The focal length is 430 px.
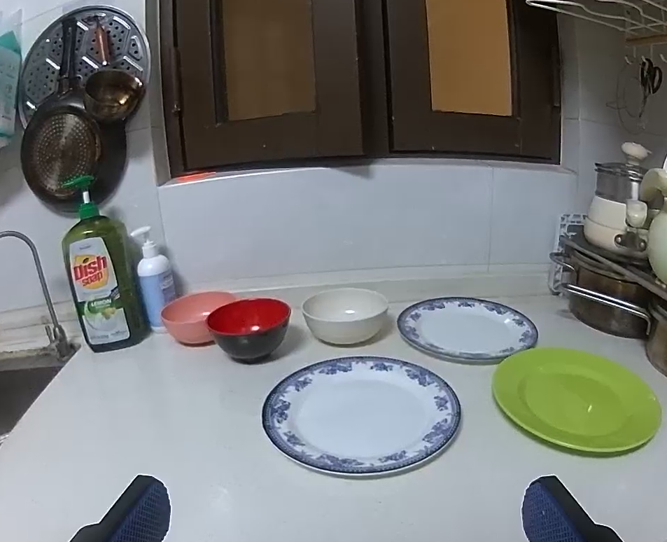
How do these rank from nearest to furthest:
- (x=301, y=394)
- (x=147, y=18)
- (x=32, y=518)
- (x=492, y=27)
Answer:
(x=32, y=518) < (x=301, y=394) < (x=147, y=18) < (x=492, y=27)

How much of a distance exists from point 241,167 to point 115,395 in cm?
42.6

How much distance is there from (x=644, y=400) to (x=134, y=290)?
76.2cm

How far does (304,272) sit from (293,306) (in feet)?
0.207

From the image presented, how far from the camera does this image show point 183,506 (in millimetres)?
332

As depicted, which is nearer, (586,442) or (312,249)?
(586,442)

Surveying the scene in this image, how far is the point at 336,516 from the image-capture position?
0.319 m

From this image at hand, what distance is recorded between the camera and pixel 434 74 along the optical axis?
28.72 inches

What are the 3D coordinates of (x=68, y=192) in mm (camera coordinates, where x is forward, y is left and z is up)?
(640, 452, 156)

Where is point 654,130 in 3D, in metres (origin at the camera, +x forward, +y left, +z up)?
(0.557, -0.529, 0.268)

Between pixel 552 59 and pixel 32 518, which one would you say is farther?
pixel 552 59

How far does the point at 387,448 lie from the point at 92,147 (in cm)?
63.8

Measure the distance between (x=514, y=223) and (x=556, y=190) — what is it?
111mm

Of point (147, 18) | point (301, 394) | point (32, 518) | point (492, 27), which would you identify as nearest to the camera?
point (32, 518)

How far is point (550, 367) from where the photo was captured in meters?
0.507

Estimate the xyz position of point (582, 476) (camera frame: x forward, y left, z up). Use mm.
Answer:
(327, -240, -186)

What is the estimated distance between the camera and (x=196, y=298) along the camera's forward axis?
28.21 inches

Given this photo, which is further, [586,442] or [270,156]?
[270,156]

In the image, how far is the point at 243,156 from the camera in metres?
0.717

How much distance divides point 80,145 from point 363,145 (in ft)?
1.532

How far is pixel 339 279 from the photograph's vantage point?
2.487 ft

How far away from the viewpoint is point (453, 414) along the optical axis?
0.426m

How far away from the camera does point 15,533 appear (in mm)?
278
